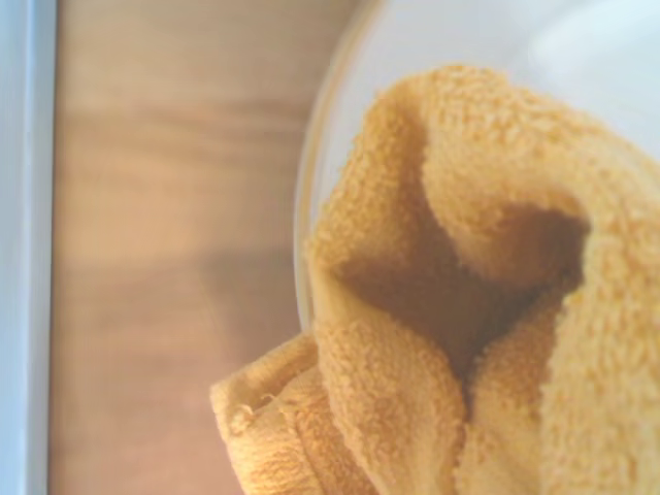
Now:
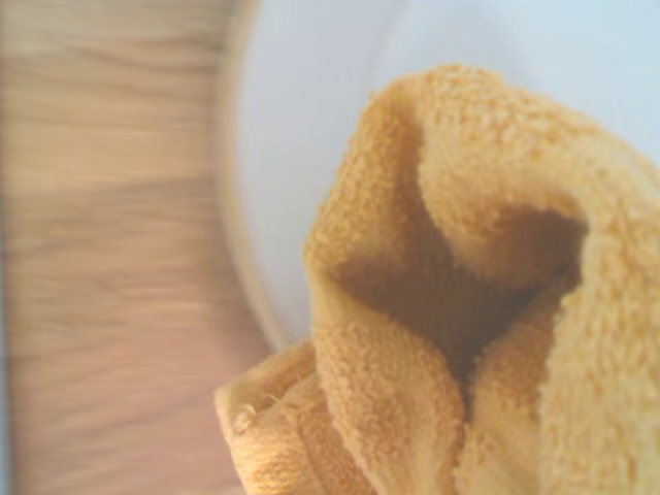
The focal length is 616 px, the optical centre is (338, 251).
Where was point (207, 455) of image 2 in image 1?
out of view
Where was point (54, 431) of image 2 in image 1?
out of view
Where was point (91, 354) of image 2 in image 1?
[132, 442]
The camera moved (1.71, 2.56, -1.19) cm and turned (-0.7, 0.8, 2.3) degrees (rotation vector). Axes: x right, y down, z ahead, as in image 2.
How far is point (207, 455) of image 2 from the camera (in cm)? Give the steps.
Match in image 1: out of view, so can't triangulate
Depth by eye ≈ 19.8 cm
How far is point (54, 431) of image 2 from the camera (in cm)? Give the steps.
Match in image 1: out of view, so can't triangulate
Depth by eye ≈ 20.0 cm
